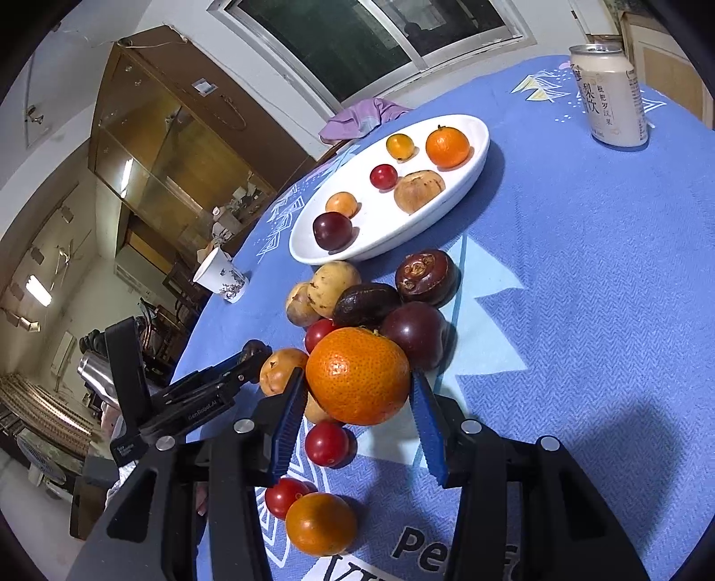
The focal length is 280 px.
How far into the scene is the spot at <214, 131>, counting from the camera in mm?
Answer: 941 mm
How far into the scene is the spot at <294, 300>, counting from the camera in mm?
Answer: 235 mm
How far into the scene is the spot at <522, 149>, counting from the camera in mm?
Answer: 205 mm
How far into the scene is the spot at <156, 241>, counting from the camera in mm?
Answer: 3145 mm
How far into the scene is the spot at <509, 111>, counting from the camera in mm?
Answer: 256 mm
How far into the scene is the spot at <270, 435>, counting from the camera in mm?
Answer: 71 mm
Compute the depth of the spot at <318, 124> in camera coordinates. Report lengths in mm.
Answer: 1265 mm
